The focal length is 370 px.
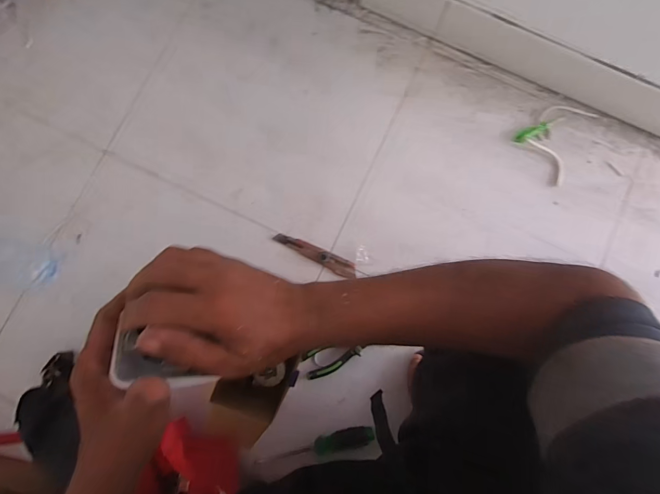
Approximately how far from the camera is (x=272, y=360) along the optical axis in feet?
0.86

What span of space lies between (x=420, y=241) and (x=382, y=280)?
18.84 inches

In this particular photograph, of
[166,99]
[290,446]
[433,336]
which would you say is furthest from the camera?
[166,99]

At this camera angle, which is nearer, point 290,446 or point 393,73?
point 290,446

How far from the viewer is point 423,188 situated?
76.1 centimetres

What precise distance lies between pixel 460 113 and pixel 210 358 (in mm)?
724

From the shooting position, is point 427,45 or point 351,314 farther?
point 427,45

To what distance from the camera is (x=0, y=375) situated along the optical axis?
2.205 ft

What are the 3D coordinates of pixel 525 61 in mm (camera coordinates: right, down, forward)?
(403, -384, 777)

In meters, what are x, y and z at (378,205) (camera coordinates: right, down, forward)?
(0.098, -0.083, 0.750)

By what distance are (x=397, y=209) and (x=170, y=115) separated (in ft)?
1.63

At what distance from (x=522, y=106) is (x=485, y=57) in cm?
12.9

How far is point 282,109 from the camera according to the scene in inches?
30.07

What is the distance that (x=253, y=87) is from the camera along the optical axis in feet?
2.52

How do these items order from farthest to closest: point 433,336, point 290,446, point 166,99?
point 166,99 > point 290,446 > point 433,336

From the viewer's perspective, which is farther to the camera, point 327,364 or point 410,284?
point 327,364

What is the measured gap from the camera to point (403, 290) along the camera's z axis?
289mm

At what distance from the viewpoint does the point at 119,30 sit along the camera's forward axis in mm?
827

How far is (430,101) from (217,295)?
0.68 meters

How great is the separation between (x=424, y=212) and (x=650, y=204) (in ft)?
1.46

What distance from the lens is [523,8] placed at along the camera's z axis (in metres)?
0.75

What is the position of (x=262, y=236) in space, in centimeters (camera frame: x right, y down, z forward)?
(-13.1, -2.1, 70.9)

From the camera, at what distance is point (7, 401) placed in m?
0.68
